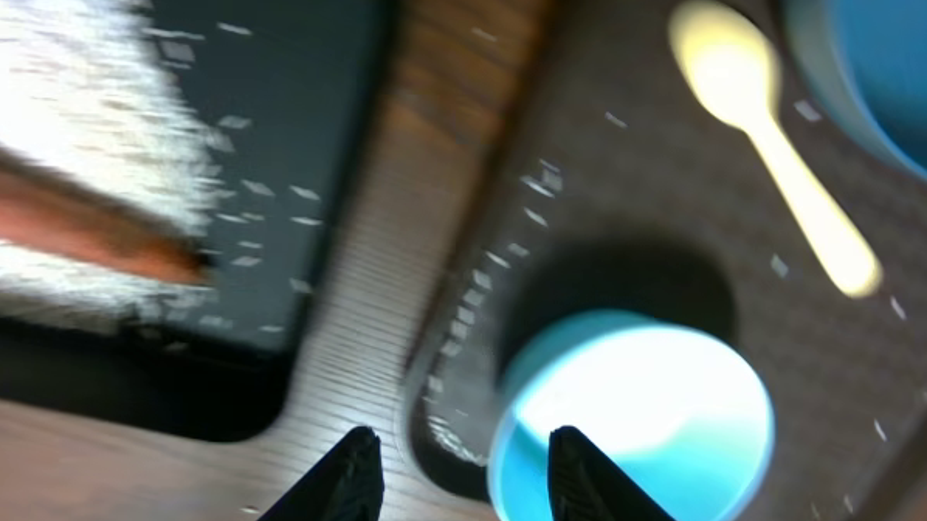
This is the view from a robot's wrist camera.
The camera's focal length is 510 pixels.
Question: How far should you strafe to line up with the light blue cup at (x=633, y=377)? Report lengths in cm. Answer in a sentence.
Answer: I need to move sideways to line up with the light blue cup at (x=633, y=377), and the move is 8.6 centimetres right.

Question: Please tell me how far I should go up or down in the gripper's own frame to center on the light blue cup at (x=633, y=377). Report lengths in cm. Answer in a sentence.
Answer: For the arm to point straight at the light blue cup at (x=633, y=377), its up/down shift in the gripper's frame is 8.2 centimetres down.

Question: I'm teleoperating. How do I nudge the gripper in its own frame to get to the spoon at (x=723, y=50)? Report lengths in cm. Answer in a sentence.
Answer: The hand-frame displacement from the fingertips to the spoon at (x=723, y=50) is 10.7 centimetres right, 6.5 centimetres up and 15.2 centimetres forward.

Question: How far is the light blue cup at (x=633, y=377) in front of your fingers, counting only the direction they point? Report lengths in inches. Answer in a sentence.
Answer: Projected onto the approach axis, the distance from the fingertips to the light blue cup at (x=633, y=377) comes to 5.1 inches.

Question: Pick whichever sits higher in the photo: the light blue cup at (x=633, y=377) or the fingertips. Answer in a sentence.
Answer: The light blue cup at (x=633, y=377) is higher in the photo.

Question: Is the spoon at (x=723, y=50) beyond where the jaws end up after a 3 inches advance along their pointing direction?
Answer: Yes.

